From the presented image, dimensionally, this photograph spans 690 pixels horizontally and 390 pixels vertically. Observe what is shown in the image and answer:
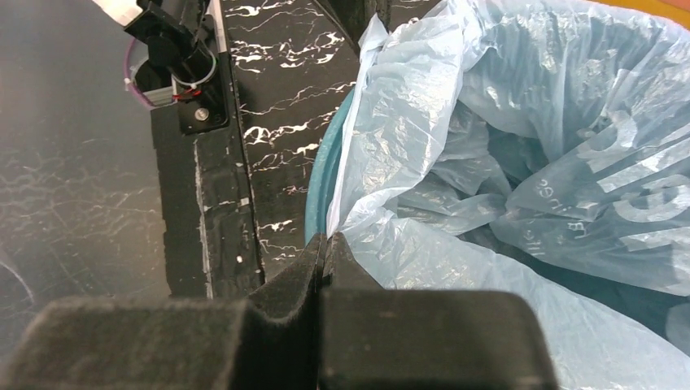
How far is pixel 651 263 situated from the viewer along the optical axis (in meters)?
0.203

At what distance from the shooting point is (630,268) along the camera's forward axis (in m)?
0.212

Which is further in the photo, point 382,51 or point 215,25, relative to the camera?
point 215,25

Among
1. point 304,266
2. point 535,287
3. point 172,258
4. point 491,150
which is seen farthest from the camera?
point 172,258

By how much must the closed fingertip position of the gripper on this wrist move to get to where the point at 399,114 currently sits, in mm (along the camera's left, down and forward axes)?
(-33, -57, 17)

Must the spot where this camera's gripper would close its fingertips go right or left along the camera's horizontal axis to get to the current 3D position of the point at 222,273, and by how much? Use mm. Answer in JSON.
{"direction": "left", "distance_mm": 146}

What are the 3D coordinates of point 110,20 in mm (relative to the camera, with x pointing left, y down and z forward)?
(383, -290, 568)

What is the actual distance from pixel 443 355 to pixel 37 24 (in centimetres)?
81.1

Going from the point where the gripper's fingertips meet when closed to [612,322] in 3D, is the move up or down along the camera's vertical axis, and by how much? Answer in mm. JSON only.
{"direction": "down", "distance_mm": 42}

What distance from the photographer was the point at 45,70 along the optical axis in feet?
1.804

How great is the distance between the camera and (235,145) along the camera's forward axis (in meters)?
0.490

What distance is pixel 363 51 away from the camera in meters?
0.188

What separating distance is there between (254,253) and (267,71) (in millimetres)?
267

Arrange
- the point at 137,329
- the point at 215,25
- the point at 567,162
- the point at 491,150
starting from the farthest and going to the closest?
the point at 215,25
the point at 491,150
the point at 567,162
the point at 137,329

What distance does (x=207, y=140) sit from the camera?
494mm

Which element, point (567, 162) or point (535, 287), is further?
point (567, 162)

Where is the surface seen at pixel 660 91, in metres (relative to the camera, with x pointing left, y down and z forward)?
(-0.167, -0.057, 0.185)

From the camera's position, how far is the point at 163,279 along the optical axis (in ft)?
1.452

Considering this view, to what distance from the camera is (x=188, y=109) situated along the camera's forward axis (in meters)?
0.504

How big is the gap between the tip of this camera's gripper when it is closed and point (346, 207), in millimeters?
17

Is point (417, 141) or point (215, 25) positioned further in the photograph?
point (215, 25)

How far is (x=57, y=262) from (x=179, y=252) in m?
0.169

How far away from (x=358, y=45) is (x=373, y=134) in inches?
3.23

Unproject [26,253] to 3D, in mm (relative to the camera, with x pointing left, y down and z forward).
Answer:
(429, 74, 468)

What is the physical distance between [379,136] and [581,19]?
0.421ft

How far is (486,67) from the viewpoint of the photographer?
203mm

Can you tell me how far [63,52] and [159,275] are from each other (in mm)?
411
